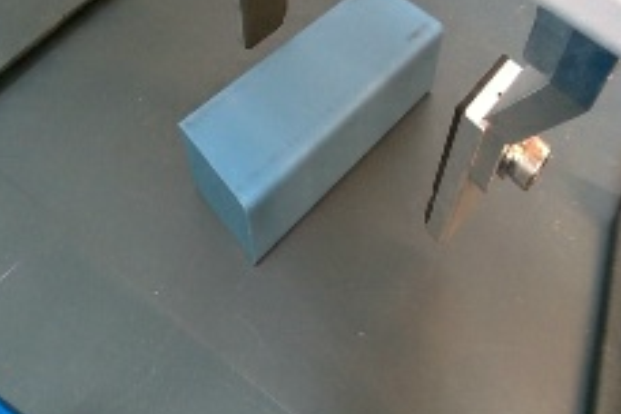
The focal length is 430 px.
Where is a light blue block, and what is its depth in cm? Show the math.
Location: (271, 142)
Edge pixels: (210, 200), (410, 3)
Apparent size = √((410 − 210)² + (200 − 3)²) = 281 px
True size ≈ 10.1 cm
Distance = focal length × true size / apparent size = 430 × 10.1 / 281 = 15.5 cm
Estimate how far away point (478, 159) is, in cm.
11.4
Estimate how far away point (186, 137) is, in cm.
14.5
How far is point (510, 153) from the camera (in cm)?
11.5
